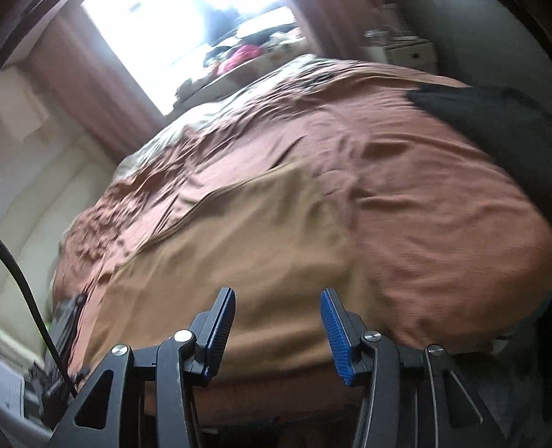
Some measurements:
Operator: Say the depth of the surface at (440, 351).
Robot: Around 5.8 cm.
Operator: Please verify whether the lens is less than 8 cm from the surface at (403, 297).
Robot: No.
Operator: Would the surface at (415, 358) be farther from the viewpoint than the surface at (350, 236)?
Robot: No.
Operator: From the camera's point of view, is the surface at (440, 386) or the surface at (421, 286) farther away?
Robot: The surface at (421, 286).
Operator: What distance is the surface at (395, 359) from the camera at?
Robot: Around 5.9 cm.
